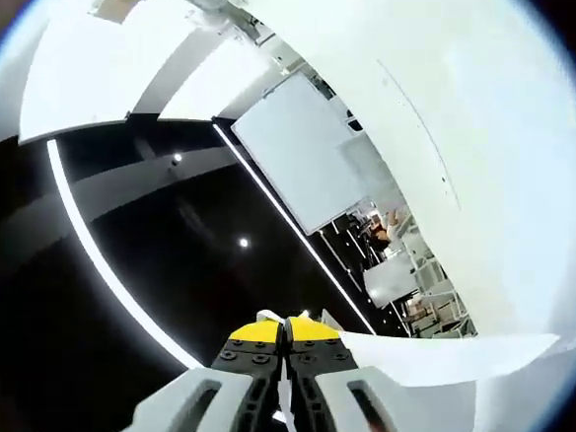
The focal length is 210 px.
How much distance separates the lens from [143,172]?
221.7 centimetres

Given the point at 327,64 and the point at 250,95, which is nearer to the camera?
the point at 327,64

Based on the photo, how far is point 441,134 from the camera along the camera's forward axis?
21.1 centimetres

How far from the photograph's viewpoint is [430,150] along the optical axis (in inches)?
11.10

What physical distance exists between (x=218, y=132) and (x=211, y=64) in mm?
1776

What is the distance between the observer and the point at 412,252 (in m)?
3.135

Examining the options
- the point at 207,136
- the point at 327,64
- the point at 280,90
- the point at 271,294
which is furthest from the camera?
the point at 207,136

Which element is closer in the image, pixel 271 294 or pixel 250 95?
pixel 271 294

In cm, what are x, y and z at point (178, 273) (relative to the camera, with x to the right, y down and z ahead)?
(-122.2, 63.2, 201.7)

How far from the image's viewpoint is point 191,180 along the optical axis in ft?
9.401

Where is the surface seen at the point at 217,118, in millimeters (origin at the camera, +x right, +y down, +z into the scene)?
(-1599, -2251, 4215)

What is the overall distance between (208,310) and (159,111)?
301.1 cm

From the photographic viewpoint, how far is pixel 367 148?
3.025ft

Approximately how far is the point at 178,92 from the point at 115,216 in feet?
6.759

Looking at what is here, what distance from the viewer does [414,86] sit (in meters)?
0.193

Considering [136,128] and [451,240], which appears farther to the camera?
[136,128]

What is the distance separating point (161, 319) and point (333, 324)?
9.408 feet

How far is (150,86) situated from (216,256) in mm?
2515

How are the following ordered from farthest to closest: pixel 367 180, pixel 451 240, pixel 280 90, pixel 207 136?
pixel 207 136 > pixel 280 90 > pixel 367 180 > pixel 451 240

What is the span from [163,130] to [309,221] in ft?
10.013

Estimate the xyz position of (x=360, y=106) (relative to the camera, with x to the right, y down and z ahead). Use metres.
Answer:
(0.227, -0.346, 0.558)

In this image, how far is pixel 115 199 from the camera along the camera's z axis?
1748 millimetres

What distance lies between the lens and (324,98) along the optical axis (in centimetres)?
109.7
